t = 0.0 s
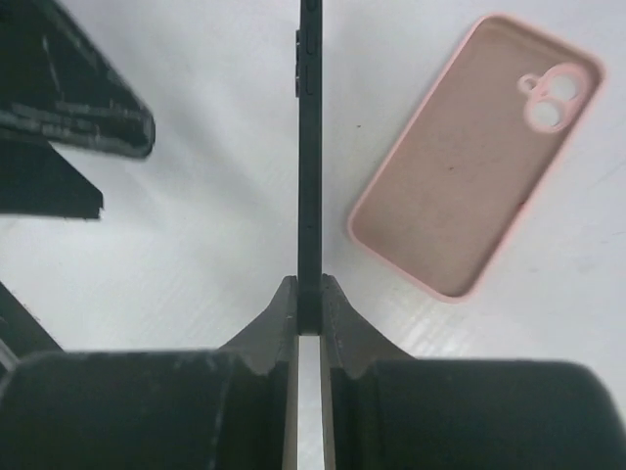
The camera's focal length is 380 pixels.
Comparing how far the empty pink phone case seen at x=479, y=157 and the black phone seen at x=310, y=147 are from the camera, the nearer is the black phone.
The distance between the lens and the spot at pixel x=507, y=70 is 21 centimetres.
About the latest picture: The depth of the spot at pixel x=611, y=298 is 19 centimetres.
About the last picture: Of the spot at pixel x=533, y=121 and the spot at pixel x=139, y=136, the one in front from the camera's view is the spot at pixel x=139, y=136.
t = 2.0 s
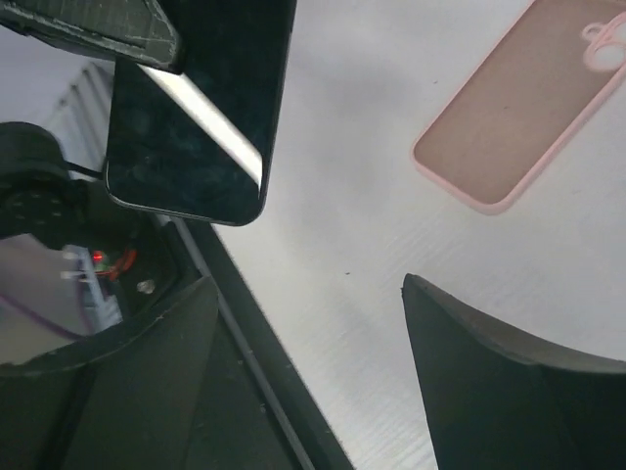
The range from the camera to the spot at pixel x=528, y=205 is 23 centimetres.
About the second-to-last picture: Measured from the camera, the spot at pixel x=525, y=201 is 20 centimetres away.
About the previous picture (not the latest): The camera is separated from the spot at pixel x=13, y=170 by 15 centimetres.
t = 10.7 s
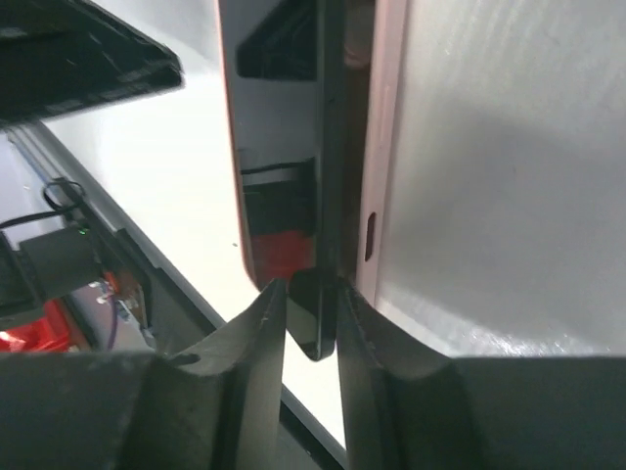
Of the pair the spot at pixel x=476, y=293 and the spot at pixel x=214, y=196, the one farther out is the spot at pixel x=214, y=196.
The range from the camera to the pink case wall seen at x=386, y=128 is 12 centimetres.
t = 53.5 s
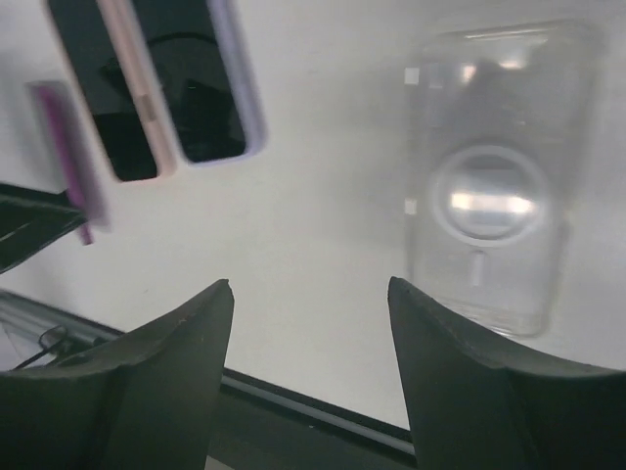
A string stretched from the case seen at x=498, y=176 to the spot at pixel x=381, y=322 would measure 12 centimetres.
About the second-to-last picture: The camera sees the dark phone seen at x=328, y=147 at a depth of 11 centimetres.
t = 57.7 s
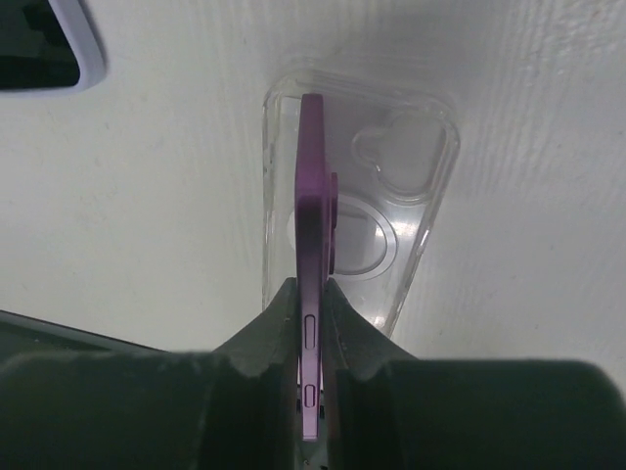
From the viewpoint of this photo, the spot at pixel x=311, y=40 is 14 centimetres away.
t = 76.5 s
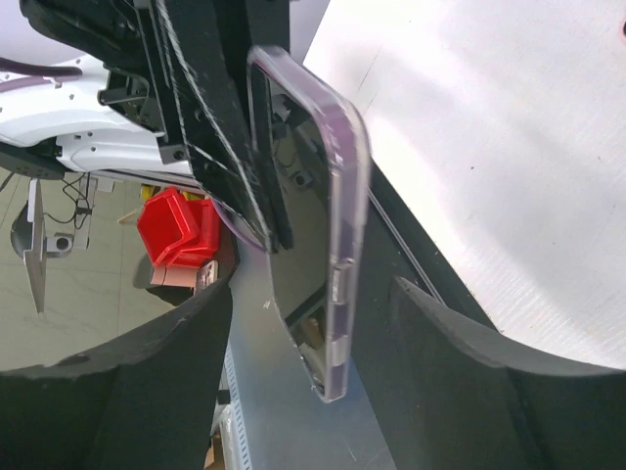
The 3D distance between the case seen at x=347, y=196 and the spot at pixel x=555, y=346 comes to 24 centimetres.
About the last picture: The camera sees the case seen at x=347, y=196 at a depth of 10 centimetres.
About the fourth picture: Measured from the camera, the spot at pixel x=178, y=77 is 25 centimetres away.
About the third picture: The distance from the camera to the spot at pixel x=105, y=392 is 3 centimetres.
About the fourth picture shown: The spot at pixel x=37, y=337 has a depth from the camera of 66 centimetres.
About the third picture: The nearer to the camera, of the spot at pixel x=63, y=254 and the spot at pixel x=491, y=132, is the spot at pixel x=491, y=132.
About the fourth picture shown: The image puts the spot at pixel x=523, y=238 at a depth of 19 centimetres.
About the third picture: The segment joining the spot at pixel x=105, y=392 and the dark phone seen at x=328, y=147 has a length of 9 centimetres.
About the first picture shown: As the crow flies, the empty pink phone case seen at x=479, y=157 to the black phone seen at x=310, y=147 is 12 centimetres.
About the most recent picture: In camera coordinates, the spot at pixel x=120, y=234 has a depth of 313 centimetres.
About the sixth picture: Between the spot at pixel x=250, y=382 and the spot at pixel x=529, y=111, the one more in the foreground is the spot at pixel x=529, y=111.
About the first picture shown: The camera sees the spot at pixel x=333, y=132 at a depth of 22 centimetres.
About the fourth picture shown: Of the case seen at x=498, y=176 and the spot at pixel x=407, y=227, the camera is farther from the spot at pixel x=407, y=227.
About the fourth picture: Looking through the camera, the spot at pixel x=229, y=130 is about 24 centimetres away.
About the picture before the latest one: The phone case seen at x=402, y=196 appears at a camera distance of 16 centimetres.
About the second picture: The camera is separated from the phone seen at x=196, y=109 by 15 centimetres.
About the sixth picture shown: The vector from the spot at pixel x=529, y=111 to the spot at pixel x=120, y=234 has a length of 335 centimetres.
